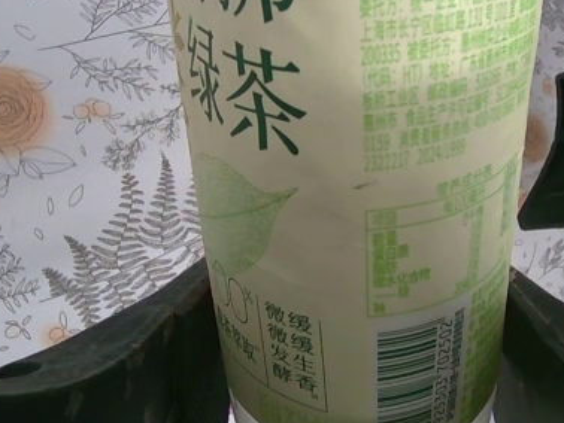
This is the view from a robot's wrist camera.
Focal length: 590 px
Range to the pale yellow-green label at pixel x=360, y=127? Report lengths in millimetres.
67 mm

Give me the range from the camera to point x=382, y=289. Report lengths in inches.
3.1 in

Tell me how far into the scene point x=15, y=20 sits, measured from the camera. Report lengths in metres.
0.323 m

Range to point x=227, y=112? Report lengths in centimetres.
7.5 cm

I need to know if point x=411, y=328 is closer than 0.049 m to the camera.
no

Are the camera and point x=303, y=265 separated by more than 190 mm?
no

